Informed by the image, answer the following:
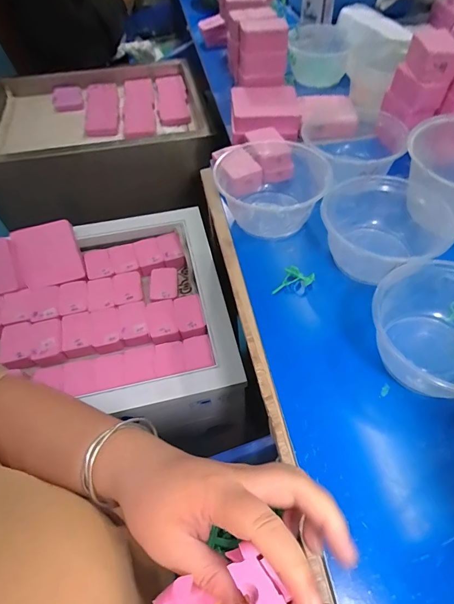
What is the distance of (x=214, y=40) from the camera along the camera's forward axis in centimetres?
81.1

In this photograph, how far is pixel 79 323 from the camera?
583mm

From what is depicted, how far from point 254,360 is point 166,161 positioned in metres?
0.628

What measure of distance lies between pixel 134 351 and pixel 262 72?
1.676 ft

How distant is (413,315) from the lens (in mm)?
342

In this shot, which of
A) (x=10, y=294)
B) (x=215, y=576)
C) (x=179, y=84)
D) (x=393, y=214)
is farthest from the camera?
(x=179, y=84)

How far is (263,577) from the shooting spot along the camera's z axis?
0.142 meters

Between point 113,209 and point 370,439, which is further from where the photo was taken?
point 113,209

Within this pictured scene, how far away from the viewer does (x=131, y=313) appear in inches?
23.22

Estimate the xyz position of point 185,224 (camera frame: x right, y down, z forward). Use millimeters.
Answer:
(-76, -142, 703)

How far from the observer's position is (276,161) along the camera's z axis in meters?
0.490

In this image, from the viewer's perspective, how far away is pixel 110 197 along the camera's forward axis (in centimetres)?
85.0

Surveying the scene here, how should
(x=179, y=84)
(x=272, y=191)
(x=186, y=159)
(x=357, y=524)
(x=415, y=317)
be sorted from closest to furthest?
(x=357, y=524)
(x=415, y=317)
(x=272, y=191)
(x=186, y=159)
(x=179, y=84)

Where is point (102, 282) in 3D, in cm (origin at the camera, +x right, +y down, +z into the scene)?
(-22.3, -2.8, 65.4)

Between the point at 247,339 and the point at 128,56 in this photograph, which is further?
the point at 128,56

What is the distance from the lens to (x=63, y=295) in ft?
2.137

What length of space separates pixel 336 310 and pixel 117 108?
0.797 metres

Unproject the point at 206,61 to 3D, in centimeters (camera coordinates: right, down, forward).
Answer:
(-3.9, -50.1, 82.4)

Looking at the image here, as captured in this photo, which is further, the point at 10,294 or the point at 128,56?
the point at 128,56

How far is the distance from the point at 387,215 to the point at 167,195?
23.48 inches

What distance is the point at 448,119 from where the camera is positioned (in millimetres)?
444

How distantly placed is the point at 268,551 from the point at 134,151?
78.8 cm

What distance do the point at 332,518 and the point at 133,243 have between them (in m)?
0.630
